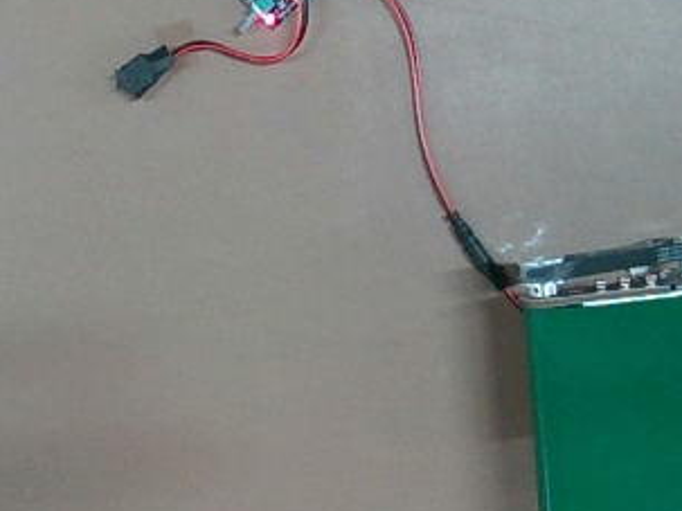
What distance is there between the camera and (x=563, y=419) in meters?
0.530

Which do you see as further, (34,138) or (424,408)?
(424,408)

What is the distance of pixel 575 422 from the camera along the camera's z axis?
53.0cm

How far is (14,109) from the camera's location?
0.544m

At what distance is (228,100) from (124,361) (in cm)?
18.5

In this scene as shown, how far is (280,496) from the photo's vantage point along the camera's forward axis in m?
0.587

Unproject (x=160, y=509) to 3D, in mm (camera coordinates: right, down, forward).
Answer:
(-123, 174, 580)

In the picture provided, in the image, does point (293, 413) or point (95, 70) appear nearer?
point (95, 70)

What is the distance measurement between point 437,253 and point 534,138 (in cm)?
9.4

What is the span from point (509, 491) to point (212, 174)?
0.954 ft

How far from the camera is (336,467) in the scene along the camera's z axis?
1.931ft

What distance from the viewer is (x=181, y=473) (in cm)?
57.9

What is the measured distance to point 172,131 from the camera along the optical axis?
0.556m

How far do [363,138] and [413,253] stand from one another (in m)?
0.081

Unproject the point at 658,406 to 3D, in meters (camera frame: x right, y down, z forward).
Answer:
(0.182, 0.088, 0.532)

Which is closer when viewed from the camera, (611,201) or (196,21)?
(196,21)

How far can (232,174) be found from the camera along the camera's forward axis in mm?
562
